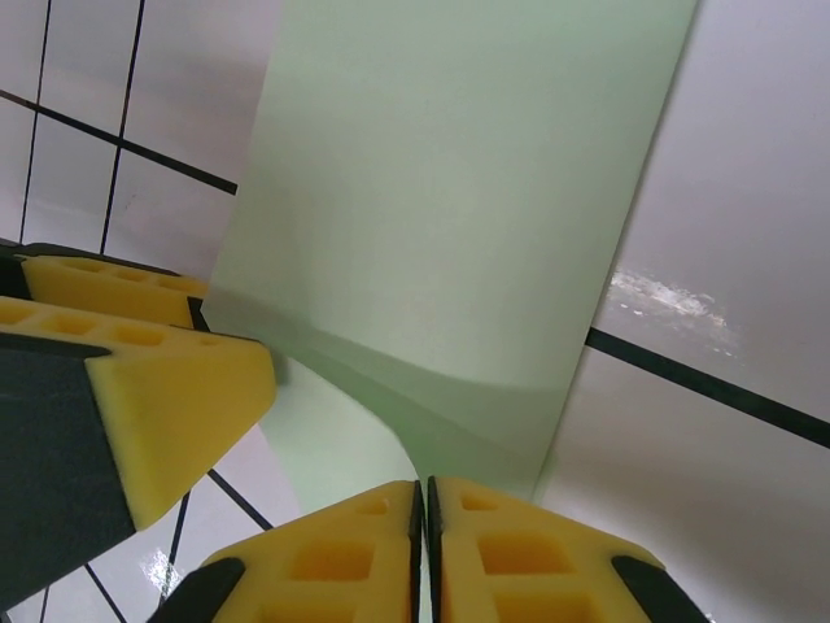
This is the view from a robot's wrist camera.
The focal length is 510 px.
Along the gripper's pointing direction, the tile located at (664, 467) lies ahead of the fingertips by 0.8cm.
For the tool tip to get to the thin pale mint-green paper sheet located at (448, 148), move it 0.6cm to the right, 5.4cm up and 6.1cm forward.
To grasp the tile located at (664, 467), the jaws have to slide right.
